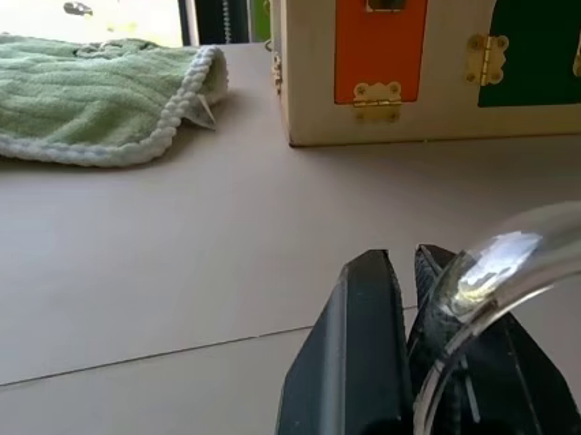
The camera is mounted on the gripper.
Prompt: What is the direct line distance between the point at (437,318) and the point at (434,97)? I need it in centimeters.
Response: Close to 25.9 cm.

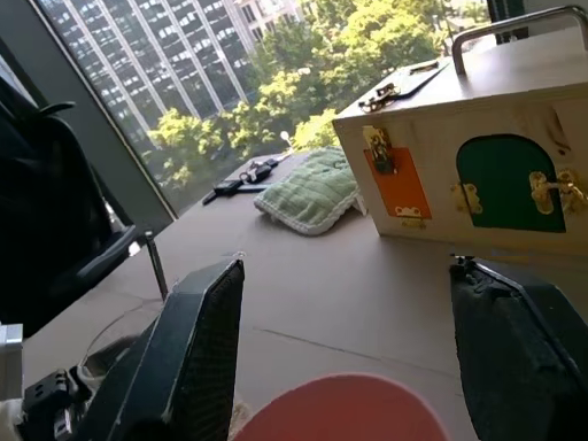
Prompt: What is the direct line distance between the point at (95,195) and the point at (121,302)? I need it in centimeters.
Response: Close to 38.9 cm.

